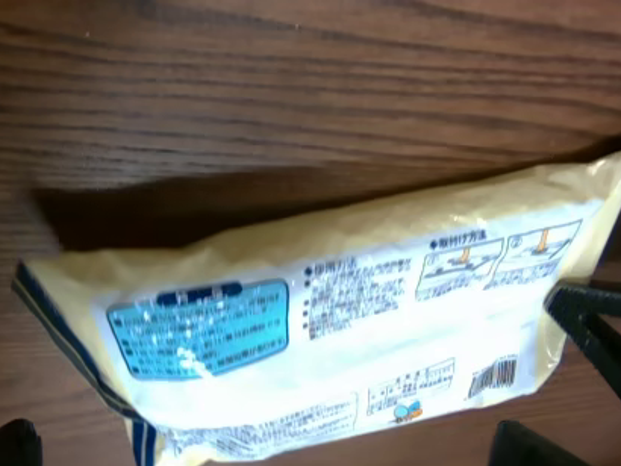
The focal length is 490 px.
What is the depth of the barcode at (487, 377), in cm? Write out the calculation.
Physical size: about 2.3 cm
Endpoints: (472, 383), (515, 368)
Apparent size = sqrt((515 - 472)^2 + (383 - 368)^2) = 46 px
Distance = focal length * physical size / apparent size = 490 * 2.3 / 46 = 24.5 cm
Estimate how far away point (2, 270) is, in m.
0.18
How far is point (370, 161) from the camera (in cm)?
17.2
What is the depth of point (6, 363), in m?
0.21
